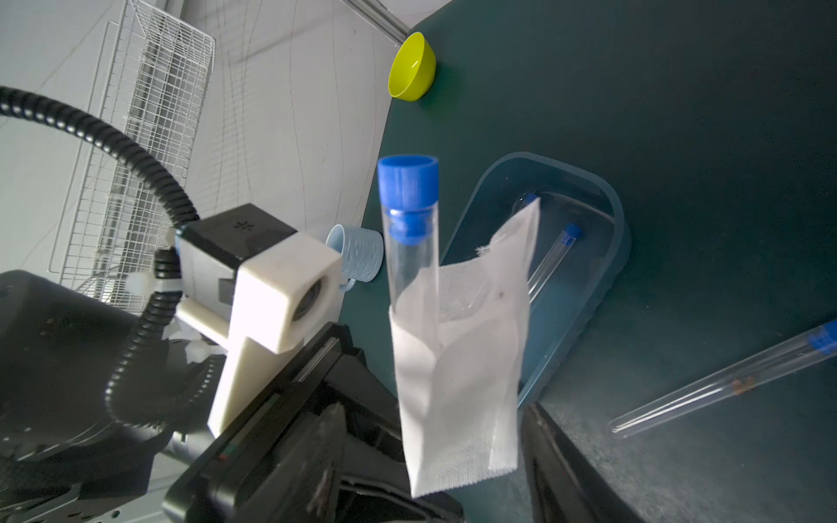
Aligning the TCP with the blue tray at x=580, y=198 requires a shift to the right.
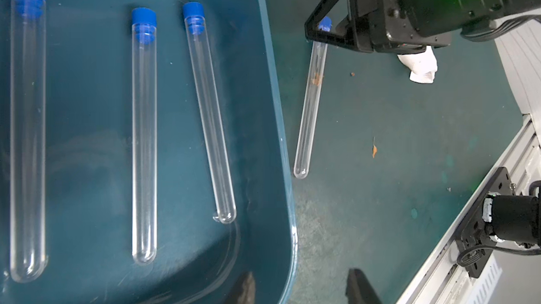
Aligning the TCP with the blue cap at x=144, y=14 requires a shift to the left.
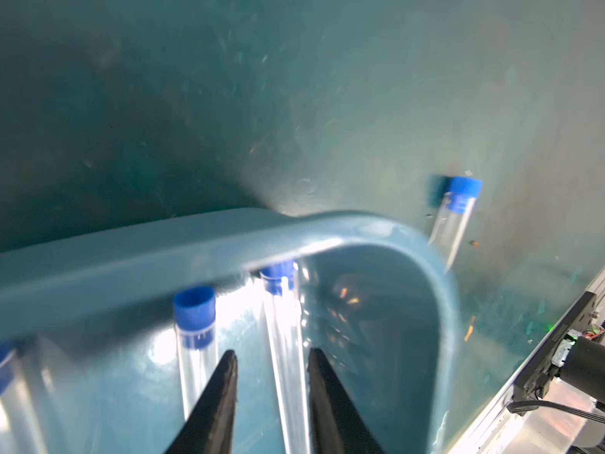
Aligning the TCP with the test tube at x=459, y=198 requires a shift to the right.
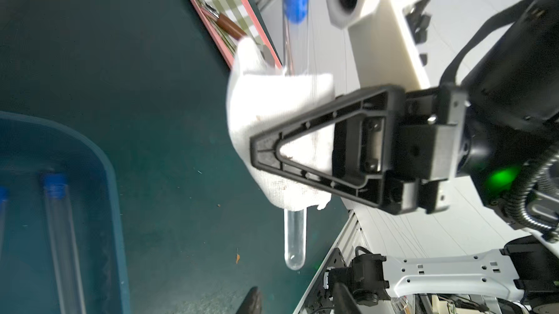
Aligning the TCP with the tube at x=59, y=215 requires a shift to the left.
